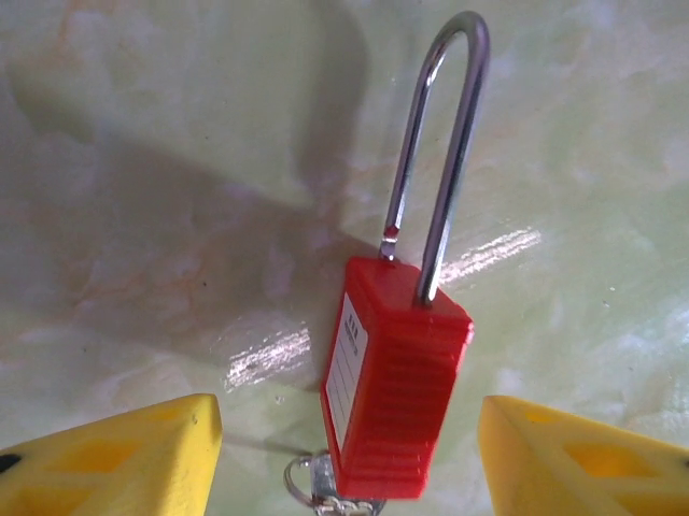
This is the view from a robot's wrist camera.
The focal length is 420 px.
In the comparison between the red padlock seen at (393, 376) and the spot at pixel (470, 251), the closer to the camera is the red padlock seen at (393, 376).
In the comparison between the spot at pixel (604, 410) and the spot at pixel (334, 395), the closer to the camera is the spot at pixel (334, 395).
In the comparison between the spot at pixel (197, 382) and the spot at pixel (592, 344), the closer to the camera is the spot at pixel (197, 382).
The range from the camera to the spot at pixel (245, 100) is 101 mm.
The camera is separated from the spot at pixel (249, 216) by 109 mm.
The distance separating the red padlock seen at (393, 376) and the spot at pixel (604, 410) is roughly 110 mm.
